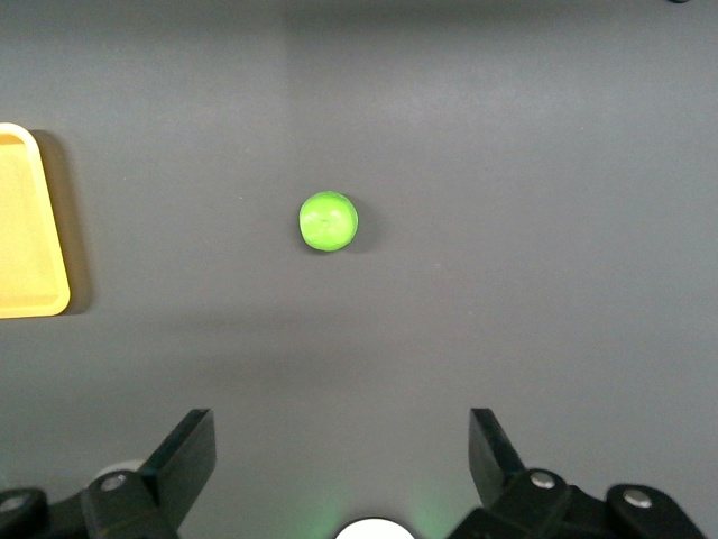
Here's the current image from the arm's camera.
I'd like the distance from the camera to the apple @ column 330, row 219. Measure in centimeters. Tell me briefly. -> The z-distance from the camera to the apple @ column 330, row 219 is 53.8 centimeters.
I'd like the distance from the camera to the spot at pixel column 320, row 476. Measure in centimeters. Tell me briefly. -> The z-distance from the camera to the spot at pixel column 320, row 476 is 70.2 centimeters.
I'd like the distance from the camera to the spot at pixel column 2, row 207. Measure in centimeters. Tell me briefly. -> The z-distance from the camera to the spot at pixel column 2, row 207 is 62.0 centimeters.
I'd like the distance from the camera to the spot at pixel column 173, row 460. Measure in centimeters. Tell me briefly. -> The z-distance from the camera to the spot at pixel column 173, row 460 is 12.0 centimeters.
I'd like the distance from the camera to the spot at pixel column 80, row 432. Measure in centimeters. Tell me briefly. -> The z-distance from the camera to the spot at pixel column 80, row 432 is 69.9 centimeters.
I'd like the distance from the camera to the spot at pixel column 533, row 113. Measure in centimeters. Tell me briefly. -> The z-distance from the camera to the spot at pixel column 533, row 113 is 57.0 centimeters.
